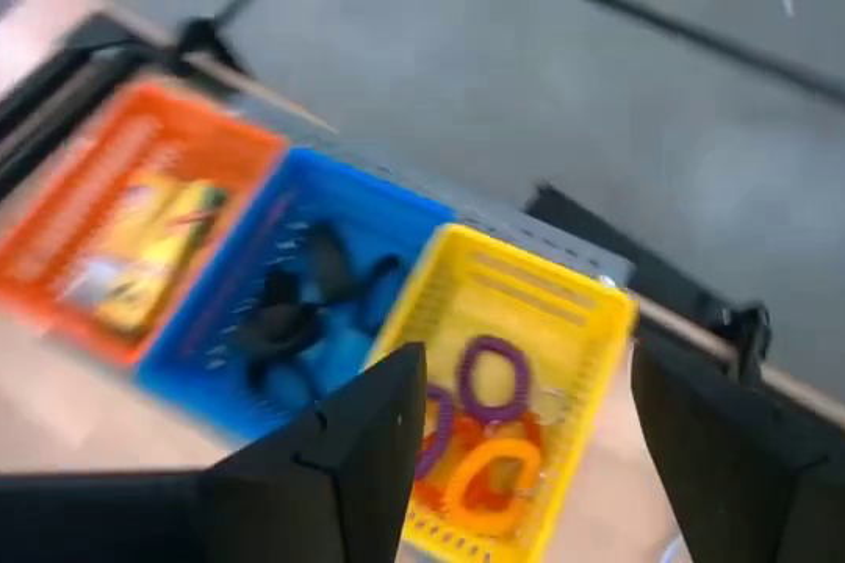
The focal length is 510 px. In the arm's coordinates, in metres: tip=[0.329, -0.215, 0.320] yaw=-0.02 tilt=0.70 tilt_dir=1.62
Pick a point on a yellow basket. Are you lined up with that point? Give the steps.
Yellow basket: at (514, 390)
Going straight down, the gripper lands at: (523, 424)
Error right in the image ≈ -0.005 m
Error up in the image ≈ 0.021 m
Image right, in the arm's axes = (cos(yaw), sin(yaw)) = (cos(-0.02), sin(-0.02)) = (1.000, -0.020)
Image up, in the arm's axes = (-sin(yaw), cos(yaw)) = (0.020, 1.000)
Move = error right * image right + error up * image up = -0.005 * (1.000, -0.020) + 0.021 * (0.020, 1.000) = (-0.005, 0.021) m
New position = tip + move = (0.329, -0.215) + (-0.005, 0.021) = (0.324, -0.194) m
Length of the move = sqrt((-0.005)^2 + 0.021^2) = 0.022 m
Lined up (within 0.02 m)? 0.022 >= 0.02, so no
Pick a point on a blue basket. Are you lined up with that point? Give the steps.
Blue basket: at (310, 305)
Going straight down, the gripper lands at: (523, 424)
Error right in the image ≈ -0.132 m
Error up in the image ≈ 0.071 m
Image right, in the arm's axes = (cos(yaw), sin(yaw)) = (cos(-0.02), sin(-0.02)) = (1.000, -0.020)
Image up, in the arm's axes = (-sin(yaw), cos(yaw)) = (0.020, 1.000)
Move = error right * image right + error up * image up = -0.132 * (1.000, -0.020) + 0.071 * (0.020, 1.000) = (-0.131, 0.074) m
New position = tip + move = (0.329, -0.215) + (-0.131, 0.074) = (0.198, -0.141) m
Length of the move = sqrt((-0.131)^2 + 0.074^2) = 0.150 m
Lined up (within 0.02 m)? 0.150 >= 0.02, so no
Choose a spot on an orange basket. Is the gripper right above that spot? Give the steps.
Orange basket: at (138, 204)
Going straight down, the gripper lands at: (523, 424)
Error right in the image ≈ -0.245 m
Error up in the image ≈ 0.133 m
Image right, in the arm's axes = (cos(yaw), sin(yaw)) = (cos(-0.02), sin(-0.02)) = (1.000, -0.020)
Image up, in the arm's axes = (-sin(yaw), cos(yaw)) = (0.020, 1.000)
Move = error right * image right + error up * image up = -0.245 * (1.000, -0.020) + 0.133 * (0.020, 1.000) = (-0.242, 0.138) m
New position = tip + move = (0.329, -0.215) + (-0.242, 0.138) = (0.087, -0.077) m
Length of the move = sqrt((-0.242)^2 + 0.138^2) = 0.279 m
Lined up (within 0.02 m)? 0.279 >= 0.02, so no
